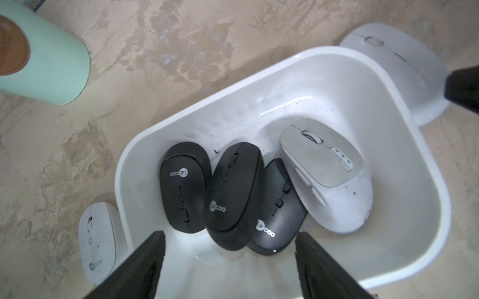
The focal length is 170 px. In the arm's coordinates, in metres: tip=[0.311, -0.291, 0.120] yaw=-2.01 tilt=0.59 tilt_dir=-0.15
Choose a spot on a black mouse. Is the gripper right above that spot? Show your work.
Black mouse: pixel (235, 188)
Where the gripper would land: (243, 213)
Offset right in the image ≈ -0.009 m
Offset up in the image ≈ 0.018 m
Image right, in the arm's axes = (cos(yaw), sin(yaw)) = (cos(-2.01), sin(-2.01)) = (-0.425, -0.905)
Image up, in the arm's axes = (-sin(yaw), cos(yaw)) = (0.905, -0.425)
Move = offset right × image right + offset up × image up = -0.009 × (-0.425, -0.905) + 0.018 × (0.905, -0.425) = (0.020, 0.000) m
Goal = tip + move = (0.311, -0.291) + (0.020, 0.000) = (0.331, -0.291) m
Distance to move = √(0.020² + 0.000²) = 0.02000 m
Lined up (within 0.02 m)? 0.02000 ≥ 0.02, so no
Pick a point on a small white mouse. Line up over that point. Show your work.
Small white mouse: pixel (328, 172)
Where the gripper would land: (243, 213)
Offset right in the image ≈ 0.070 m
Offset up in the image ≈ 0.033 m
Image right, in the arm's axes = (cos(yaw), sin(yaw)) = (cos(-2.01), sin(-2.01)) = (-0.425, -0.905)
Image up, in the arm's axes = (-sin(yaw), cos(yaw)) = (0.905, -0.425)
Move = offset right × image right + offset up × image up = 0.070 × (-0.425, -0.905) + 0.033 × (0.905, -0.425) = (0.000, -0.077) m
Goal = tip + move = (0.311, -0.291) + (0.000, -0.077) = (0.311, -0.368) m
Distance to move = √(0.000² + (-0.077)²) = 0.077 m
Lined up to begin with (within 0.02 m)? 0.077 ≥ 0.02, so no
